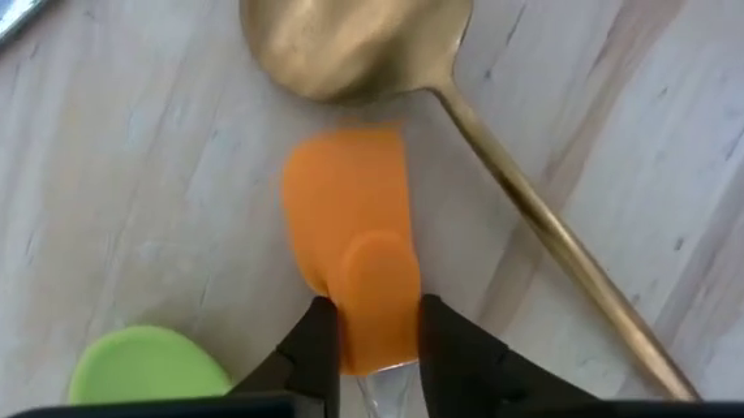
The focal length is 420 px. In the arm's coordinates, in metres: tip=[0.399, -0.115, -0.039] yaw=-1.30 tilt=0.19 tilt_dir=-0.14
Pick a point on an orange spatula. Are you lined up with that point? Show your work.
Orange spatula: at (356, 266)
Where the gripper would land: (378, 312)
Error right in the image ≈ -0.007 m
Error up in the image ≈ 0.013 m
Image right, in the arm's axes = (cos(yaw), sin(yaw)) = (cos(-1.30), sin(-1.30)) = (0.267, -0.964)
Image up, in the arm's axes = (-sin(yaw), cos(yaw)) = (0.964, 0.267)
Move = error right × image right + error up × image up = -0.007 × (0.267, -0.964) + 0.013 × (0.964, 0.267) = (0.011, 0.010) m
New position = tip + move = (0.399, -0.115) + (0.011, 0.010) = (0.410, -0.105) m
Length of the move = √(0.011² + 0.010²) = 0.015 m
Lined up (within 0.02 m)? 0.015 < 0.02, so yes
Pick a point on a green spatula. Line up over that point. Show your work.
Green spatula: at (143, 369)
Where the gripper would land: (378, 312)
Error right in the image ≈ -0.061 m
Error up in the image ≈ -0.014 m
Image right, in the arm's axes = (cos(yaw), sin(yaw)) = (cos(-1.30), sin(-1.30)) = (0.267, -0.964)
Image up, in the arm's axes = (-sin(yaw), cos(yaw)) = (0.964, 0.267)
Move = error right × image right + error up × image up = -0.061 × (0.267, -0.964) + (-0.014) × (0.964, 0.267) = (-0.030, 0.055) m
New position = tip + move = (0.399, -0.115) + (-0.030, 0.055) = (0.369, -0.060) m
Length of the move = √((-0.030)² + 0.055²) = 0.063 m
Lined up to begin with (within 0.02 m)? 0.063 ≥ 0.02, so no
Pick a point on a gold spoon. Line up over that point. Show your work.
Gold spoon: at (356, 46)
Where the gripper would land: (378, 312)
Error right in the image ≈ -0.006 m
Error up in the image ≈ 0.064 m
Image right, in the arm's axes = (cos(yaw), sin(yaw)) = (cos(-1.30), sin(-1.30)) = (0.267, -0.964)
Image up, in the arm's axes = (-sin(yaw), cos(yaw)) = (0.964, 0.267)
Move = error right × image right + error up × image up = -0.006 × (0.267, -0.964) + 0.064 × (0.964, 0.267) = (0.060, 0.023) m
New position = tip + move = (0.399, -0.115) + (0.060, 0.023) = (0.459, -0.092) m
Length of the move = √(0.060² + 0.023²) = 0.064 m
Lined up to begin with (within 0.02 m)? 0.064 ≥ 0.02, so no
